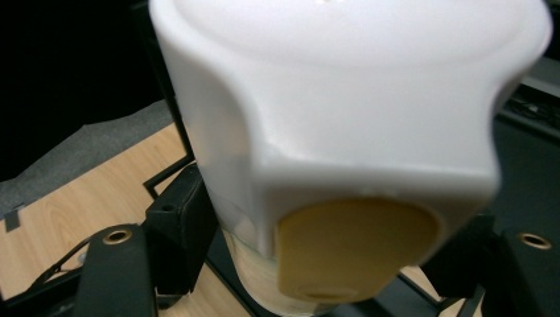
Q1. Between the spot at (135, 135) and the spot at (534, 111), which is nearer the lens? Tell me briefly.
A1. The spot at (135, 135).

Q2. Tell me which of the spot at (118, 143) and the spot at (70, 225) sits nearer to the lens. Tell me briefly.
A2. The spot at (70, 225) sits closer.

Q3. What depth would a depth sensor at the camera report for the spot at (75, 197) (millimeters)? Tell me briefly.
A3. It's about 523mm away.

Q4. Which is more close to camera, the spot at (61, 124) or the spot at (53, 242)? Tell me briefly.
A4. Should be the spot at (53, 242).

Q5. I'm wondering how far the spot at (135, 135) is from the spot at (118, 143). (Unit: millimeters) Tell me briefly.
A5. About 84mm, straight-line.

